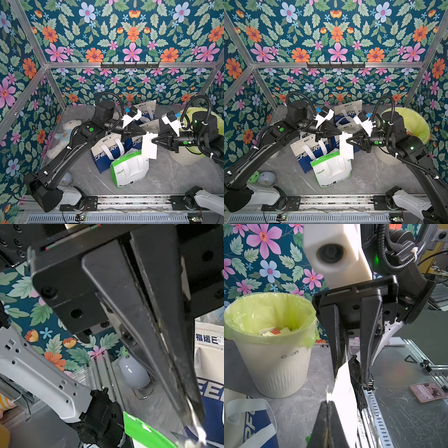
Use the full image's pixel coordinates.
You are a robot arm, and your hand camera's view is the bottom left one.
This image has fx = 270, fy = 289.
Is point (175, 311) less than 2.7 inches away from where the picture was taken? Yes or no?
No.

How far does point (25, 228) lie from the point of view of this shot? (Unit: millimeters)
It's about 236 millimeters away.

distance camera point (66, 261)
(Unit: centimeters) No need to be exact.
Estimated at 14 centimeters.

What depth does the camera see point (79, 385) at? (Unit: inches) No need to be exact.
About 21 inches.

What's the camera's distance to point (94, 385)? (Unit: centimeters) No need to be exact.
Somewhere near 78 centimeters.

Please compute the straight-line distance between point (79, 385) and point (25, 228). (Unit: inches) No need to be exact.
That's roughly 14 inches.

